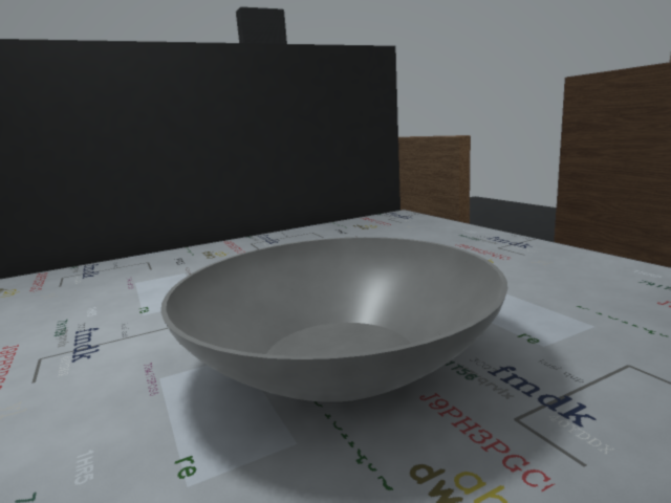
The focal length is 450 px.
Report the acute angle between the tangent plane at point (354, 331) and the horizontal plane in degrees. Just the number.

0

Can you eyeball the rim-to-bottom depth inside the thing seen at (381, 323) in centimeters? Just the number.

6.6

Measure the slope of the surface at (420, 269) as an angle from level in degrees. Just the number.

52

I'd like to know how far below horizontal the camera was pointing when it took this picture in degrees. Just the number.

16

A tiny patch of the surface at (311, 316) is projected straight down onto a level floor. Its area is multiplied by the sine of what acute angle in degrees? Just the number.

54

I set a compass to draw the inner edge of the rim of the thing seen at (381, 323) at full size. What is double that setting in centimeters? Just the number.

24.4

